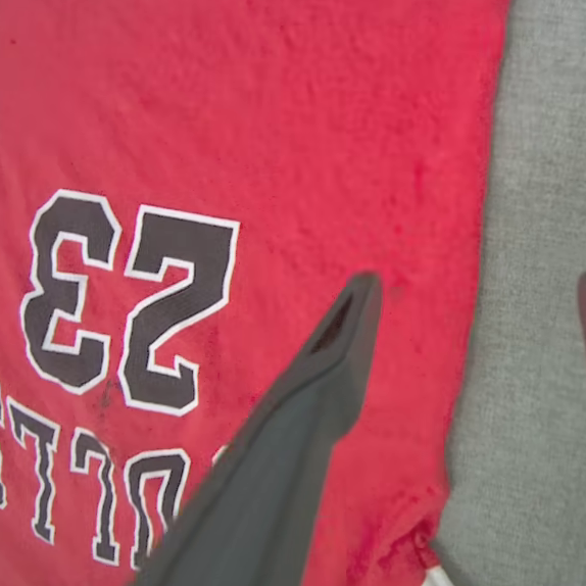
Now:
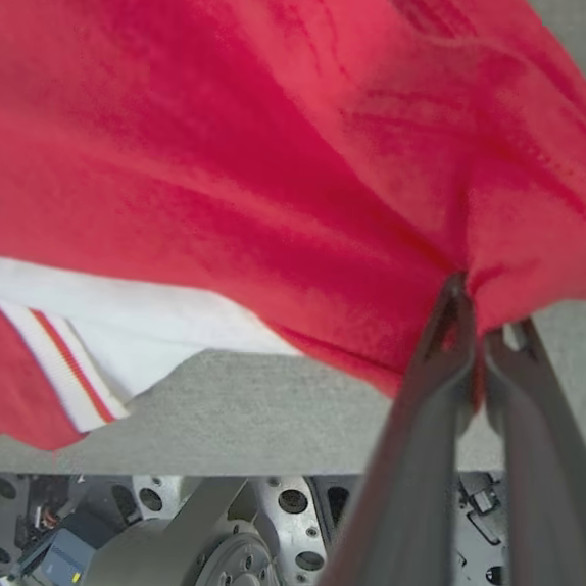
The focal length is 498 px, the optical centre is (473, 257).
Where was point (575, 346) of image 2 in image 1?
out of view
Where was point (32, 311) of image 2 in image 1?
out of view
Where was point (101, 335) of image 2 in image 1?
out of view
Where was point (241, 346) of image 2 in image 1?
out of view
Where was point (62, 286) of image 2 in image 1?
out of view
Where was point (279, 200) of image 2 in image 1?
out of view
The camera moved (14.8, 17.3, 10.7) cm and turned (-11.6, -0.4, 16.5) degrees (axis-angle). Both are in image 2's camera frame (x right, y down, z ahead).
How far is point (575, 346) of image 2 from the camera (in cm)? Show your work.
Same point in image 1: out of view, so can't triangulate
Depth ≈ 14.5 cm
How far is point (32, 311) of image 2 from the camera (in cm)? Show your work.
Same point in image 1: out of view, so can't triangulate
Depth ≈ 14.9 cm
